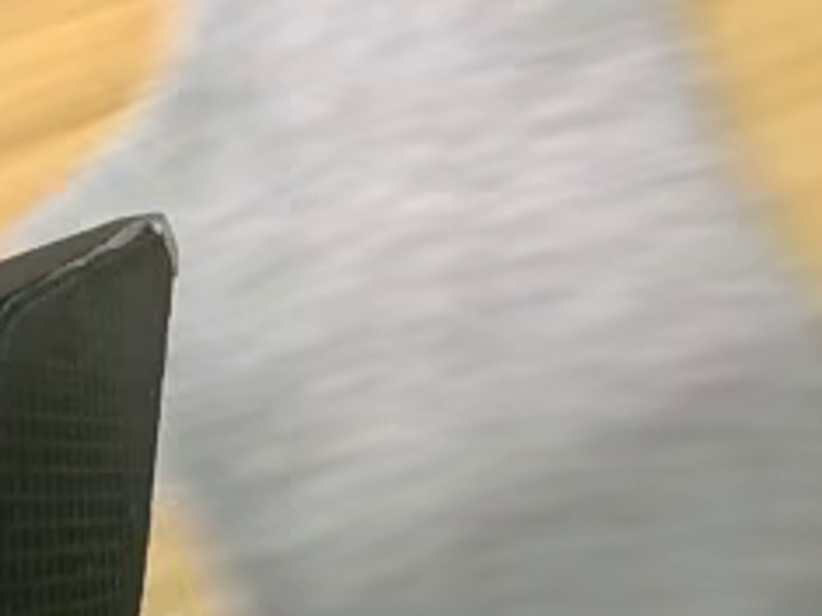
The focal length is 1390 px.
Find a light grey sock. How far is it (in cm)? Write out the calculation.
Pixel: (571, 523)
Opposite edges: (214, 559), (776, 238)
Apparent size = sqrt((776 - 214)^2 + (559 - 238)^2) = 647 px
Real size: about 7.7 cm
Distance from the camera = focal length * real size / apparent size = 1390 * 7.7 / 647 = 16.5 cm
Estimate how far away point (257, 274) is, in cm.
17.6
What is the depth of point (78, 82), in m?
0.20
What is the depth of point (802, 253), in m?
0.17
